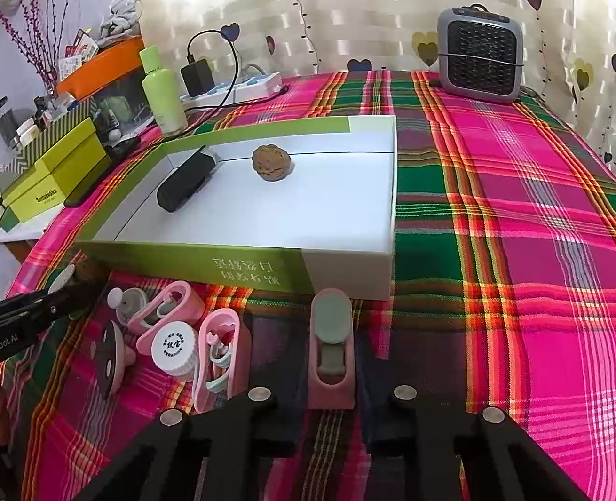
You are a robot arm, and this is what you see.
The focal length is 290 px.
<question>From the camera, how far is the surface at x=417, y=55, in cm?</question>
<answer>44.0 centimetres.</answer>
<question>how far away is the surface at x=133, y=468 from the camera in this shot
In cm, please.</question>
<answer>4.6 centimetres.</answer>
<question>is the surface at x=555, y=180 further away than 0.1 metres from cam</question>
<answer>Yes.</answer>
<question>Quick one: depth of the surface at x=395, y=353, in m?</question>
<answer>0.119 metres.</answer>
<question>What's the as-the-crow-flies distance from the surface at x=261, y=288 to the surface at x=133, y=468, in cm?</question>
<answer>11.4 centimetres.</answer>
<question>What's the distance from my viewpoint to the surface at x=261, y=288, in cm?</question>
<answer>15.4 centimetres.</answer>
